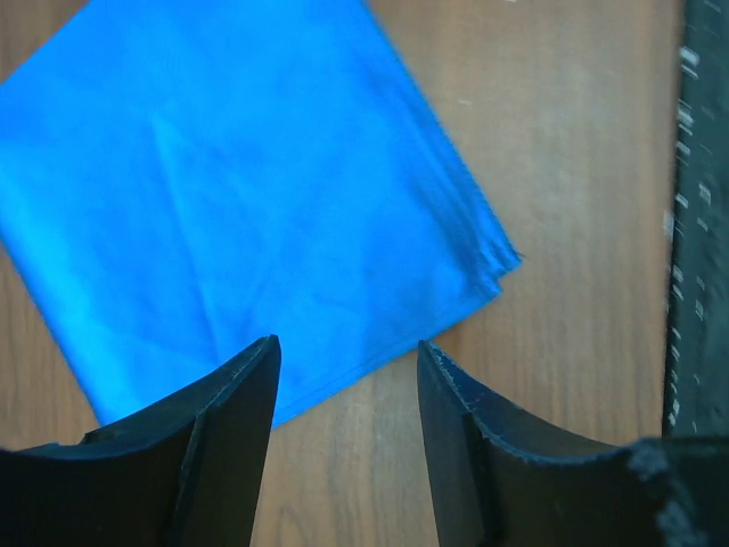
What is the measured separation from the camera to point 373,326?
0.218m

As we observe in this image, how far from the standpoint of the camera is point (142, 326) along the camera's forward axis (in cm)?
25.0

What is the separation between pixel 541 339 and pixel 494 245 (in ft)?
0.159

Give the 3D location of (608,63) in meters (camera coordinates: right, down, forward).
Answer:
(0.104, -0.094, 0.193)

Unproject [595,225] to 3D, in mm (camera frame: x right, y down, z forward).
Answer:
(100, -23, 198)

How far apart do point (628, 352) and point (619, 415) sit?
0.096ft

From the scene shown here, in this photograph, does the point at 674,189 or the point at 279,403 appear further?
the point at 279,403

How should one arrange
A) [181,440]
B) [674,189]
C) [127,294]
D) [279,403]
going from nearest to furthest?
[181,440], [674,189], [279,403], [127,294]

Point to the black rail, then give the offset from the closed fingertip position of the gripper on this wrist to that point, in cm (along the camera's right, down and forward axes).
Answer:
(696, 227), offset (14.7, -4.6, 3.9)

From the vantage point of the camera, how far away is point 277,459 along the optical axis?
23.8 cm

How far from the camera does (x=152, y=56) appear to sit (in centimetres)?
23.7

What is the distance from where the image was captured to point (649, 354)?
0.642 feet

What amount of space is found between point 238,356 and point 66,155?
0.210 meters

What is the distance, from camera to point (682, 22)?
0.609ft

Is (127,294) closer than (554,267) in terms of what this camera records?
No

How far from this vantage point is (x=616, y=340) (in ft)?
0.651

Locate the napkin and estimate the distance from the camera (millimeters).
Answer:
(251,181), 230 millimeters

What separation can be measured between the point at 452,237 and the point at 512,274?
0.032m

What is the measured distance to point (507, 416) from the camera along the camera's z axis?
0.085 meters
